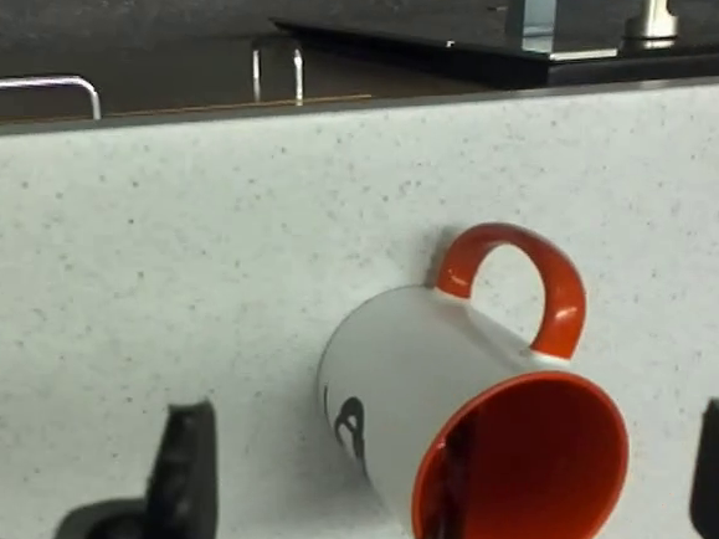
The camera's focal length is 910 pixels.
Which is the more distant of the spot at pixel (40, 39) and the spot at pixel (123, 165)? the spot at pixel (40, 39)
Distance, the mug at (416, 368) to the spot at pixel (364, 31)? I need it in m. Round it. around 0.54 meters
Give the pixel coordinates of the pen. No pen in view, so I can't say.
